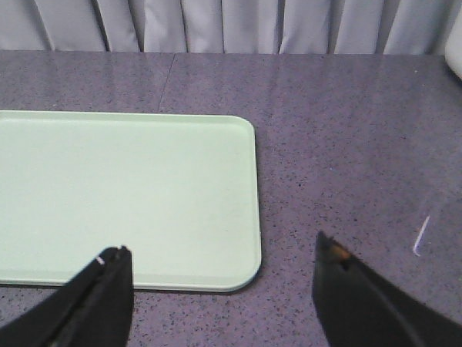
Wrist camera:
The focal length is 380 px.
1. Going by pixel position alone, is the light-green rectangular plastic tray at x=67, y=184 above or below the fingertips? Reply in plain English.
The light-green rectangular plastic tray at x=67, y=184 appears above the fingertips in the camera image.
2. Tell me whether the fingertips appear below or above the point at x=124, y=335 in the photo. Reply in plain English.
The fingertips appear above the point at x=124, y=335 in the photo.
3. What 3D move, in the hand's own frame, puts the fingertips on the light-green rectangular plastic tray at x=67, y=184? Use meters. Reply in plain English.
In the end effector's own frame, reaching the light-green rectangular plastic tray at x=67, y=184 takes a move of 0.17 metres to the left, 0.09 metres down and 0.29 metres forward.
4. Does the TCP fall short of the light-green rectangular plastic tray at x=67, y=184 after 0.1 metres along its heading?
yes
